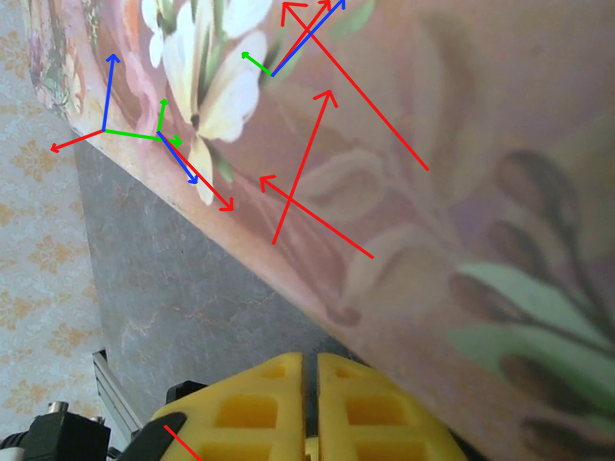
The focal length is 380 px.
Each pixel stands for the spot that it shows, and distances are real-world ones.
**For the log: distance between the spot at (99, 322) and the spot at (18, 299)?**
4.8 in

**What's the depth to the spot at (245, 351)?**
9.1 in

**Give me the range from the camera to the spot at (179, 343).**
12.4 in

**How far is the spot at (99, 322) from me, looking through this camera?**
25.1 in

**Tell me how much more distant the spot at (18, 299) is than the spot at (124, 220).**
7.2 in

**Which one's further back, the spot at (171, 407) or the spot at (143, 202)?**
the spot at (143, 202)

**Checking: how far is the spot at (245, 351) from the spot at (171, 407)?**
6.8 in

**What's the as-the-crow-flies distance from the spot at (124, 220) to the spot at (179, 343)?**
5.6 in

